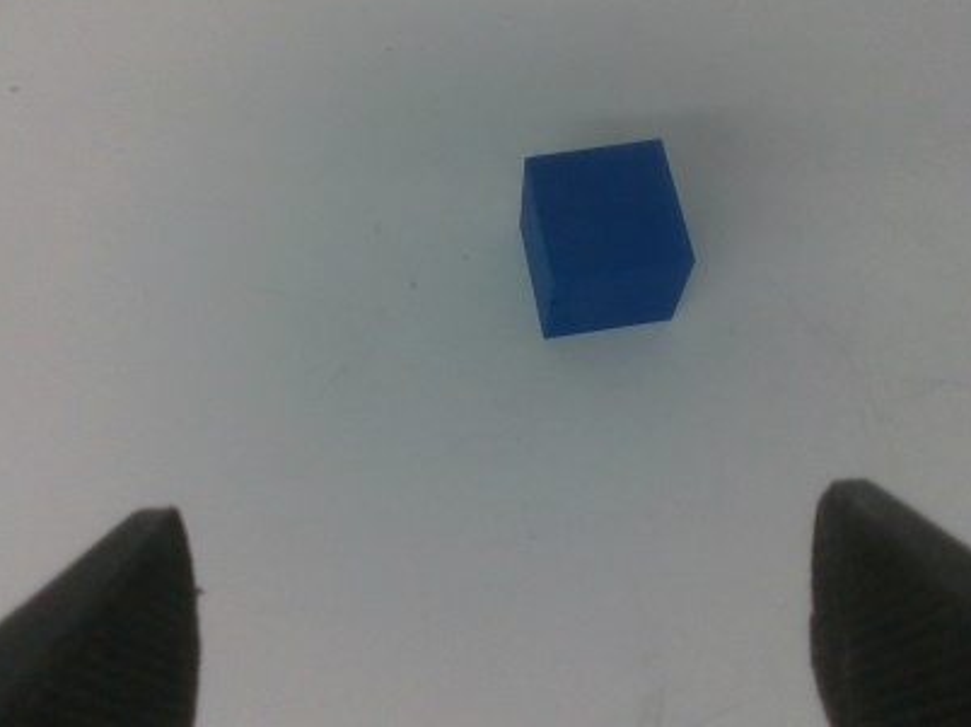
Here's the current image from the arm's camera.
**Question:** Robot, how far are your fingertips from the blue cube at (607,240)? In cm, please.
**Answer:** Roughly 25.2 cm.

